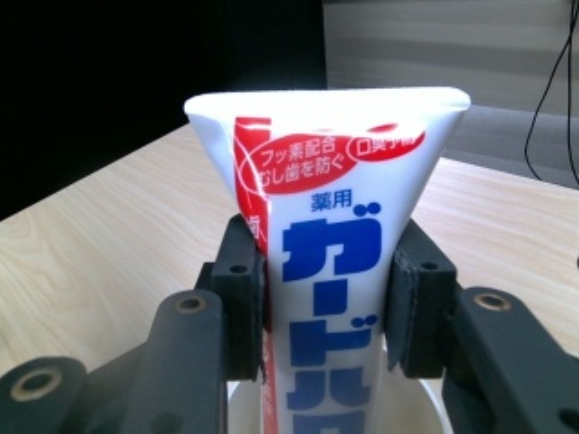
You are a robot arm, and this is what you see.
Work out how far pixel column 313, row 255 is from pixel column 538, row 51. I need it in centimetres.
Best guess: 135.0 cm.

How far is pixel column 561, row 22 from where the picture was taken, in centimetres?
105.4 cm.

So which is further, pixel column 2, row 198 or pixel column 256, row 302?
Probably pixel column 2, row 198.

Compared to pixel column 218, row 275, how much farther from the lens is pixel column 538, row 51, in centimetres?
The gap is 105.5 cm.

